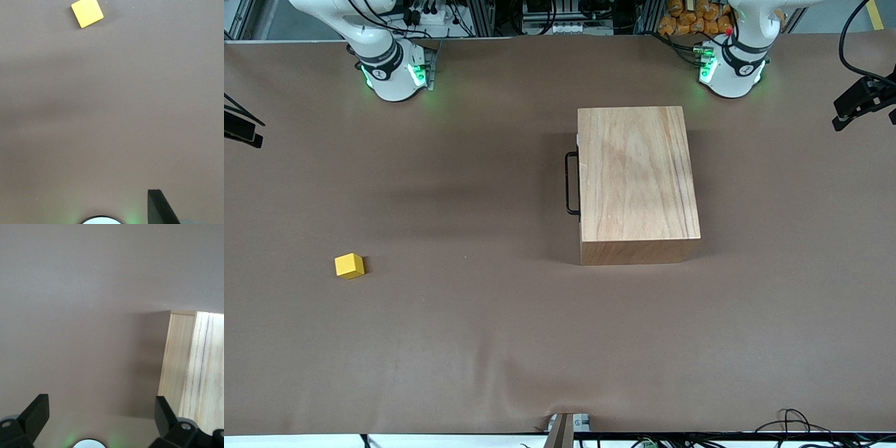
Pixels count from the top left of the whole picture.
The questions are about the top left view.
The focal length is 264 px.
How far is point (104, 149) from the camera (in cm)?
66.2
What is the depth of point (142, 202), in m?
0.710
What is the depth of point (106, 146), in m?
0.660
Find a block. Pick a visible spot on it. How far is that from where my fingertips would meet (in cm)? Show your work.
Where the fingertips would meet: pixel (70, 194), depth ≈ 16.4 cm
Block: pixel (88, 10), depth ≈ 52.1 cm
Forward = object depth − fingertip depth = 52.1 − 16.4 = 35.7 cm
Right of the fingertips ≈ 1.2 cm
Down from the fingertips ≈ -23.5 cm
Straight-line distance = √(forward² + right² + down²) = √(35.7² + 1.2² + (-23.5)²) = 42.8 cm
